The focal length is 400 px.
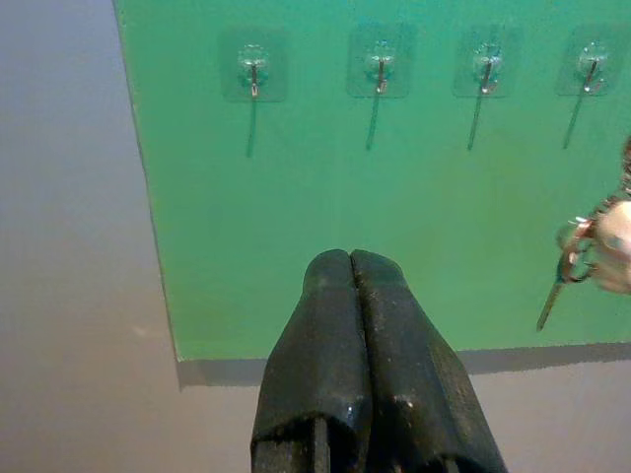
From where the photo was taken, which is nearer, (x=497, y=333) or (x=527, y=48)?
(x=527, y=48)

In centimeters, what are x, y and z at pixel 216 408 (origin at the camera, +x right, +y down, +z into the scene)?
(-13.4, 22.8, 52.7)

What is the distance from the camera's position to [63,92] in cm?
32.3

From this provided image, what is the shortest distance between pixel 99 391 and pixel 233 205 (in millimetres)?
319

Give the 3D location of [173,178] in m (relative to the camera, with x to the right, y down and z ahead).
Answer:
(-0.131, -0.053, 0.361)

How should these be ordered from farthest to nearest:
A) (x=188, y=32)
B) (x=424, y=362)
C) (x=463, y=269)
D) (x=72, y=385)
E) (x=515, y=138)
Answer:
(x=72, y=385) → (x=463, y=269) → (x=515, y=138) → (x=188, y=32) → (x=424, y=362)

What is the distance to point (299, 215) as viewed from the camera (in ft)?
1.26

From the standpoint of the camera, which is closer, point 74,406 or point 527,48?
point 527,48

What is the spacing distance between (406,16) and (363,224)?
182 millimetres

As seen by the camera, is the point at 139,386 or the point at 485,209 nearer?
the point at 485,209

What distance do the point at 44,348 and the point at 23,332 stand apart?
29 mm

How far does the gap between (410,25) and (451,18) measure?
1.28 inches

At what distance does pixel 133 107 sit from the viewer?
1.083 feet

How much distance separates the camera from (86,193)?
0.37 m

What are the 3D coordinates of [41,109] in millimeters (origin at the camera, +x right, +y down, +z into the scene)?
(-229, -106, 329)

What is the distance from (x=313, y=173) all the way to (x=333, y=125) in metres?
0.05

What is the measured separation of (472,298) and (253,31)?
1.133ft

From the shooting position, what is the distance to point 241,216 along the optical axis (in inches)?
15.01

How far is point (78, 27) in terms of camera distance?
0.30m

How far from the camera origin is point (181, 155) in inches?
13.81

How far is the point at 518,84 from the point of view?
337 millimetres

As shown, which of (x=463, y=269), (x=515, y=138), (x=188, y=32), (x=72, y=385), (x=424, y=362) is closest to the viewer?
(x=424, y=362)

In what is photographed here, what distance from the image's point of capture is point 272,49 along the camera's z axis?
314 millimetres
